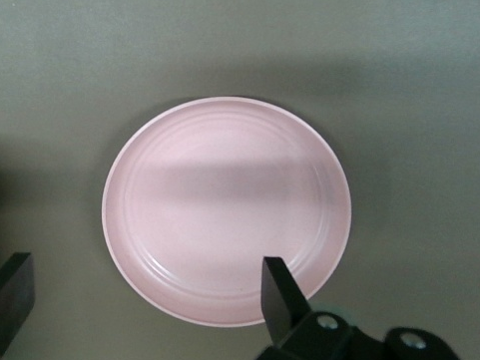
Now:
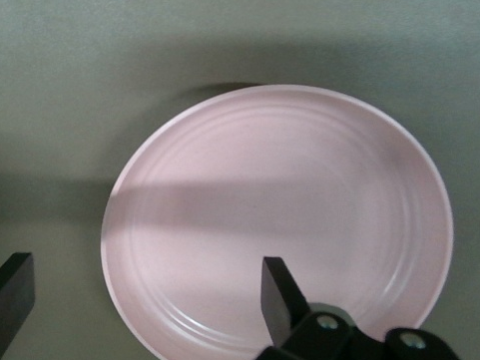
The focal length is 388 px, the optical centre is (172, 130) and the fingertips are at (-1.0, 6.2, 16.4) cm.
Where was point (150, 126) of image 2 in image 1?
[134, 130]
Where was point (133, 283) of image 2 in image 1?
[127, 246]
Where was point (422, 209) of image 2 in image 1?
[331, 185]
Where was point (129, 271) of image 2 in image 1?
[124, 237]
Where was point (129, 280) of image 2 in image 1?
[124, 244]
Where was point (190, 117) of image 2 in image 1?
[159, 121]
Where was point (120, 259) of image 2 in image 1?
[117, 229]
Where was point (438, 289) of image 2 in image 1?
[344, 241]
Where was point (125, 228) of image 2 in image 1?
[119, 205]
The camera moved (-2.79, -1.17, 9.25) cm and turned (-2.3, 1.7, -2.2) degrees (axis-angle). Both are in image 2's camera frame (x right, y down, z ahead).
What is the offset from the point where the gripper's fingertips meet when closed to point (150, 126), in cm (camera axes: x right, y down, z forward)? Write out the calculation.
Match in image 1: (134, 130)
Lens distortion: small
Without the rotation = (134, 130) rotated by (2.3, -1.7, 2.2) degrees = (123, 113)
Parallax in x = 123 - 150 = -27 px
Pixels from centre = 123 - 172 = -49 px
Depth = (focal length * move right - pixels from centre * move ahead) / parallax = (388 * (-2.79) - (-49) * 9.25) / (-27) = (-1082.52 - (-453.25)) / (-27) = -629.27 / (-27) = 23.3 cm
Right of the camera = (x - centre x) * depth / focal length = (150 - 172) * 23.3 / 388 = -1.3 cm
Down from the camera = (y - centre y) * depth / focal length = (126 - 130) * 23.3 / 388 = -0.2 cm
From the fingertips = (right, down, depth) - fingertips = (-1.3, -0.2, 23.3) - (-1.0, 6.2, 16.4) = (-0.3, -6.4, 6.9) cm
Between the fingers? no
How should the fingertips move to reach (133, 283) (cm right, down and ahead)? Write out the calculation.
Match in image 1: (127, 246)
Lens distortion: small
Without the rotation = (127, 246) rotated by (2.3, -1.7, 2.2) degrees = (112, 228)
Parallax in y = 228 - 283 = -55 px
Pixels from centre = 228 - 130 = 98 px
Depth = (focal length * move down - pixels from centre * move ahead) / parallax = (388 * (-1.17) - 98 * 9.25) / (-55) = (-453.96 - 906.5) / (-55) = -1360.46 / (-55) = 24.7 cm
Right of the camera = (x - centre x) * depth / focal length = (133 - 172) * 24.7 / 388 = -2.5 cm
Down from the camera = (y - centre y) * depth / focal length = (283 - 130) * 24.7 / 388 = 9.7 cm
From the fingertips = (right, down, depth) - fingertips = (-2.5, 9.7, 24.7) - (-1.0, 6.2, 16.4) = (-1.5, 3.5, 8.3) cm
Between the fingers? no
